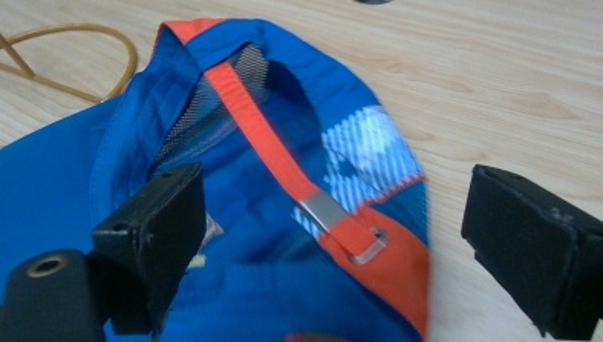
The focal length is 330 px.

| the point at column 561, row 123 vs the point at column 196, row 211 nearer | point at column 196, row 211 |
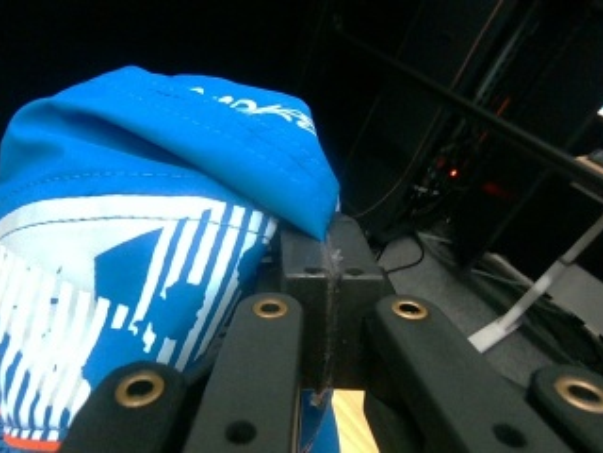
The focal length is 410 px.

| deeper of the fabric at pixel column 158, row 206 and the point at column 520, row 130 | point at column 520, row 130 |
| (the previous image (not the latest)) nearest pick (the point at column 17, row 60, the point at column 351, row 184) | point at column 351, row 184 |
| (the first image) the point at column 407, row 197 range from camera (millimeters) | 164 |
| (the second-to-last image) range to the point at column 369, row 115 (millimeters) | 172 |
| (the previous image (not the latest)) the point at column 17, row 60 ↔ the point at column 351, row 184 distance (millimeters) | 268 |
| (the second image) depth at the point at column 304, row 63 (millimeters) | 1411 |
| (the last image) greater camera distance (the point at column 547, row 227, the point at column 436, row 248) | point at column 436, row 248 |
